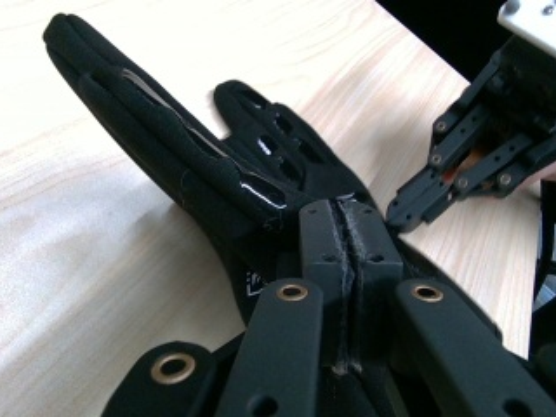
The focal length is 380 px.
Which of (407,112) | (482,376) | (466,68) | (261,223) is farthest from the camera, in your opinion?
(466,68)

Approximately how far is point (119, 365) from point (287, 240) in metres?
0.085

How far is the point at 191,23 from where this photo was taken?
270 mm

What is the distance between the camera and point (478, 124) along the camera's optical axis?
0.715ft

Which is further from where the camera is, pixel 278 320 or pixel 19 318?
pixel 19 318

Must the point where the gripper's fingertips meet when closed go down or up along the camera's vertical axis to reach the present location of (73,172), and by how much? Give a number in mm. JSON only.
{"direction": "up", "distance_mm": 24}

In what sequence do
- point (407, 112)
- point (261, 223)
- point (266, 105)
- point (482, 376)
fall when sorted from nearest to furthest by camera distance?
point (482, 376) < point (261, 223) < point (266, 105) < point (407, 112)

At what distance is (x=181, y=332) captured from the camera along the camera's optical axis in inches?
6.36

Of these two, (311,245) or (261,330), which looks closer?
(261,330)

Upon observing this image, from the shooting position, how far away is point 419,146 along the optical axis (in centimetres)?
31.2

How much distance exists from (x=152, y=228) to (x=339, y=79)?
8.29 inches

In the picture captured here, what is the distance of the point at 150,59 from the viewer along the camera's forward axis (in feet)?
0.770

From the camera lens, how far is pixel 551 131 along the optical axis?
19.5cm

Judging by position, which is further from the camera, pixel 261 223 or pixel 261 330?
pixel 261 223

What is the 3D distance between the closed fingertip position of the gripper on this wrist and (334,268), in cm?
3.5

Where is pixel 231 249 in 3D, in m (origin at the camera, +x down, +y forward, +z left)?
(0.013, 0.124, 0.015)

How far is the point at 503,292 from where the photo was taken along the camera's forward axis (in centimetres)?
26.0

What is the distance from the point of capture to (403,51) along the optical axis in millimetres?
391

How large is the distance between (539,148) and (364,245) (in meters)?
0.173

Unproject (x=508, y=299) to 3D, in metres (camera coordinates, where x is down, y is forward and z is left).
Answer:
(0.065, 0.258, -0.165)

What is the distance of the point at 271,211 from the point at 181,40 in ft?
0.626

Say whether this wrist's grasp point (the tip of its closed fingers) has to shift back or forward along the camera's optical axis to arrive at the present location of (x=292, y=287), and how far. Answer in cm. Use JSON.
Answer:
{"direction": "back", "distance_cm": 4.0}

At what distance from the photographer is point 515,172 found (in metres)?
0.202

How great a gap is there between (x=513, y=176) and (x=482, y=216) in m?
0.105

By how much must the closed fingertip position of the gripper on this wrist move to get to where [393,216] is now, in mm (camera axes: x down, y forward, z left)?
(-3, 103, -50)

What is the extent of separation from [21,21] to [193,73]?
0.299 feet

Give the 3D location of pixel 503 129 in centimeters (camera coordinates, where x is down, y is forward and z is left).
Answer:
(-4.8, 22.0, -13.7)
